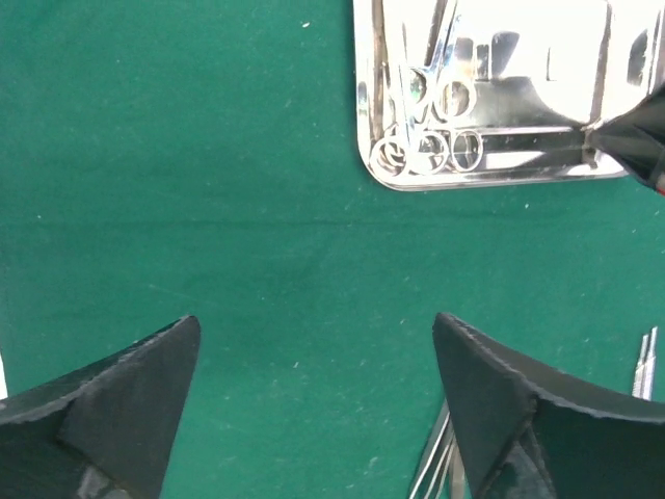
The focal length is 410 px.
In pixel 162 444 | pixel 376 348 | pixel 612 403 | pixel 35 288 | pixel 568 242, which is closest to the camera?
pixel 612 403

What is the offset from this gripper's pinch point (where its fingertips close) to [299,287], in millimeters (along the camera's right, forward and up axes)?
(-18, 117, 2)

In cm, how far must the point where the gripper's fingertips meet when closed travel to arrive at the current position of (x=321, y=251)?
12.0

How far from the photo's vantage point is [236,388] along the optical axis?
0.267m

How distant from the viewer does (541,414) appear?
0.239 feet

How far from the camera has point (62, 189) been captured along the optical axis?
0.217m

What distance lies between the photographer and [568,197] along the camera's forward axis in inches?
12.29

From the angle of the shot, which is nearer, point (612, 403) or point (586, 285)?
point (612, 403)

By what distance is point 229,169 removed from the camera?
0.239 metres

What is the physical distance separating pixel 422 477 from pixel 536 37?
13.42 inches

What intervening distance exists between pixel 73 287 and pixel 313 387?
16.2 centimetres

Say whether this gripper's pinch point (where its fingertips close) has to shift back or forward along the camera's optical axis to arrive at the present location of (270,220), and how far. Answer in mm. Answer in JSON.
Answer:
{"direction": "forward", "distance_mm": 104}

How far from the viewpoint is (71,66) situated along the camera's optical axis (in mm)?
208

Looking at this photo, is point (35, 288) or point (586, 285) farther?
point (586, 285)

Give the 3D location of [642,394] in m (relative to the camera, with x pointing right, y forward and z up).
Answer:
(0.289, 0.381, -0.135)

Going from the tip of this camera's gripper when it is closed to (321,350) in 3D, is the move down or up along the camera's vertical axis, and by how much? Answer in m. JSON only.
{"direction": "down", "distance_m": 0.043}

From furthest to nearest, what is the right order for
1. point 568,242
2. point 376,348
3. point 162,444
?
point 568,242, point 376,348, point 162,444

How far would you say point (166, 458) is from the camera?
0.118 meters

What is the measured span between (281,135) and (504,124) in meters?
0.158

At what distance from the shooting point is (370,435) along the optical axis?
304 mm

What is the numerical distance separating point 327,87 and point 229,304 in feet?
0.482

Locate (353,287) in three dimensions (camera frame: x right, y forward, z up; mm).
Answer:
(10, 276, -23)

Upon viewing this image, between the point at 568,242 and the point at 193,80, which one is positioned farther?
the point at 568,242

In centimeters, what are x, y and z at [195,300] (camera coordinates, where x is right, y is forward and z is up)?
(-8.8, 24.9, -3.0)

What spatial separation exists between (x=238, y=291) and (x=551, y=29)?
27.9cm

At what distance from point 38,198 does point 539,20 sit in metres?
0.332

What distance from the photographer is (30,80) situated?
0.670 feet
